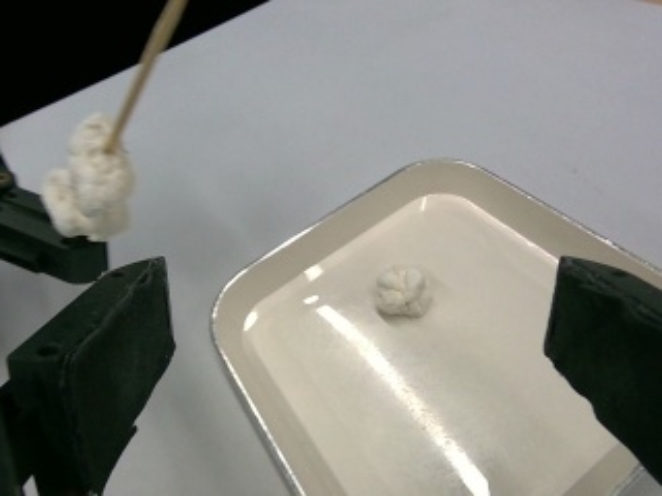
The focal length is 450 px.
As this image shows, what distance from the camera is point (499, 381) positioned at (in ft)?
0.56

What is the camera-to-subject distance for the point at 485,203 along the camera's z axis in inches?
8.77

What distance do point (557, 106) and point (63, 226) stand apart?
0.27 meters

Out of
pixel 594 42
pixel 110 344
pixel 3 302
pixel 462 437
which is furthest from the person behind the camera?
pixel 594 42

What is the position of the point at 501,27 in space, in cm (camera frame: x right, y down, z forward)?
(13.0, -16.8, 34.4)

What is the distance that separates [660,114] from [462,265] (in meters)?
0.15

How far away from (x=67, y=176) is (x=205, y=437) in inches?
4.40

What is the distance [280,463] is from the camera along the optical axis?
0.15 metres

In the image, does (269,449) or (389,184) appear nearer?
(269,449)

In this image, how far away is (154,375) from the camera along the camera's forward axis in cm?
8.6

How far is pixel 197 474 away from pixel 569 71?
31.0 centimetres

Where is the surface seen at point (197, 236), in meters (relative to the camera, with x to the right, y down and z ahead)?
(-0.077, -0.007, 0.258)

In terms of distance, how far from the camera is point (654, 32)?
0.983 feet

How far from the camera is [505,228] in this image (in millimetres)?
215

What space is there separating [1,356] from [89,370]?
8.55 inches

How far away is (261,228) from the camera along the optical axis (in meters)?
0.25

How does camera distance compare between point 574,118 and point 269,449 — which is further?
point 574,118

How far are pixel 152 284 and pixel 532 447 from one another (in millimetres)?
137

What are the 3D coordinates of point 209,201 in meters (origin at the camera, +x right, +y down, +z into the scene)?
(-0.075, -0.029, 0.278)

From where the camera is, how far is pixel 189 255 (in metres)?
0.25

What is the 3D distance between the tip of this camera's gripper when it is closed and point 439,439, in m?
0.08

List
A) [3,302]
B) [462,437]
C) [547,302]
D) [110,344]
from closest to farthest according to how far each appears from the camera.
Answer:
[110,344] → [462,437] → [547,302] → [3,302]

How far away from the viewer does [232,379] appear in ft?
0.58

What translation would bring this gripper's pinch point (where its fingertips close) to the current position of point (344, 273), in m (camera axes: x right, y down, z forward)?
(0.001, 0.006, 0.105)

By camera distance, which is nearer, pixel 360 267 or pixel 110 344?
pixel 110 344

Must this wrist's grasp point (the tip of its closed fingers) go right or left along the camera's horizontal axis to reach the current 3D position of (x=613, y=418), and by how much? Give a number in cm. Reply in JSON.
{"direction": "right", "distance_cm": 4.4}

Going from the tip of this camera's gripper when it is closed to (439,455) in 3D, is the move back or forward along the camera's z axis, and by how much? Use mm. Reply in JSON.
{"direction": "forward", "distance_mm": 44}
